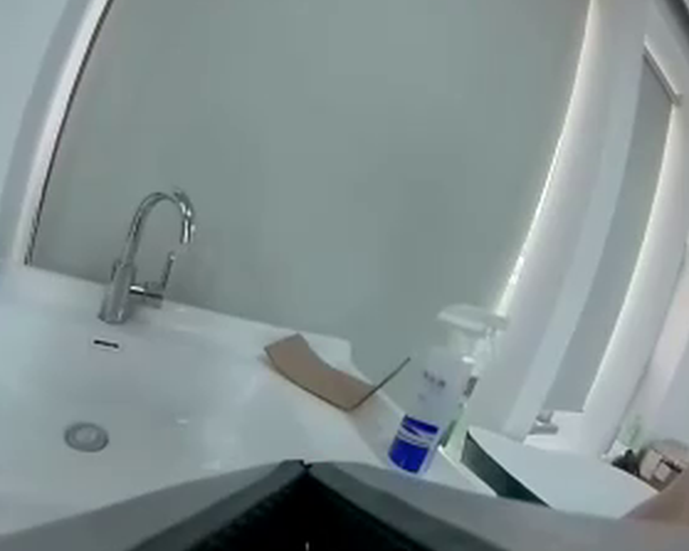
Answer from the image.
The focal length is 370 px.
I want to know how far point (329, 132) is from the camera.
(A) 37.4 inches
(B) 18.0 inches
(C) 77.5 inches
A
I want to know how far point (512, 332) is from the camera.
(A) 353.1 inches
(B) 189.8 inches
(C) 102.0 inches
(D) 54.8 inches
D
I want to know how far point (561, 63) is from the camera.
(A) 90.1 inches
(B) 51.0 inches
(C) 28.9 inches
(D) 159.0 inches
B
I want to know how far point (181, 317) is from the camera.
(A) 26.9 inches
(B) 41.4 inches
A
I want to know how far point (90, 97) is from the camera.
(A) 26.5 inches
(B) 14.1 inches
A
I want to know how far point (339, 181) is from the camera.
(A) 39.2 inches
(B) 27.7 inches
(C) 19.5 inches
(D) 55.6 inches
A
